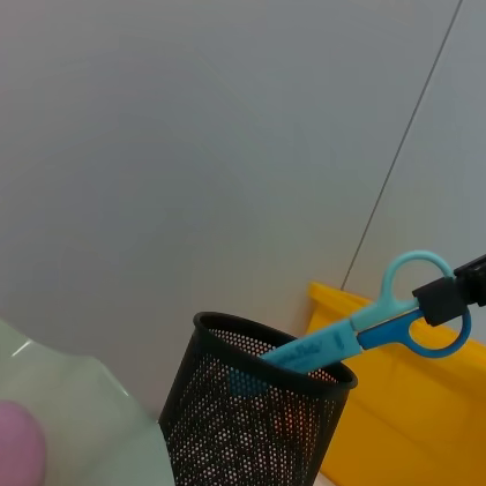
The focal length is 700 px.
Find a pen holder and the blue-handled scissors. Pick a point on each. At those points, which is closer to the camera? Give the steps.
Pen holder: pixel (247, 448), depth ~ 29.9 cm
Blue-handled scissors: pixel (383, 323), depth ~ 33.0 cm
Compare the depths: 29.9 < 33.0
Closer: pen holder
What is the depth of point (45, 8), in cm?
36.1
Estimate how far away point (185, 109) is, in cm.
42.3
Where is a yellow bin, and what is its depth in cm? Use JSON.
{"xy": [463, 441], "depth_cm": 41.3}
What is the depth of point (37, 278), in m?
0.403
